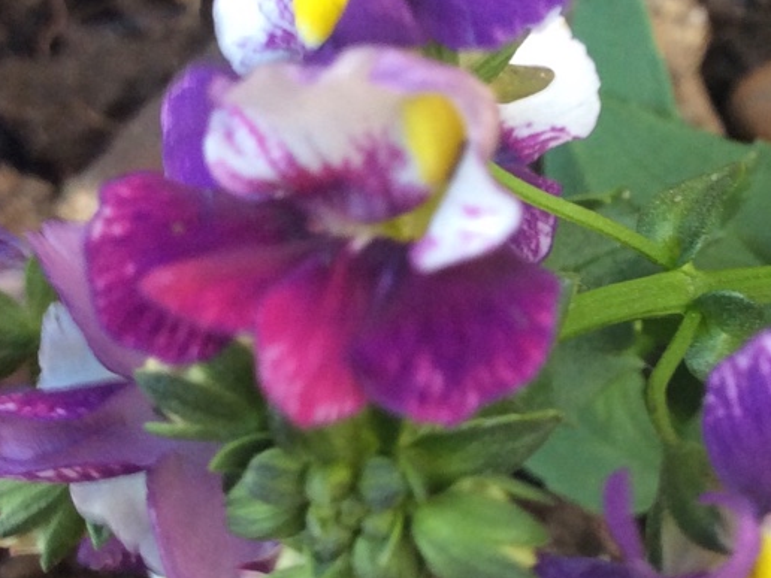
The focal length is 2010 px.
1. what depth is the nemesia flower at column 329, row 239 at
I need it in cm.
8.5
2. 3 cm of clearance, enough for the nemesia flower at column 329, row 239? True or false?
true
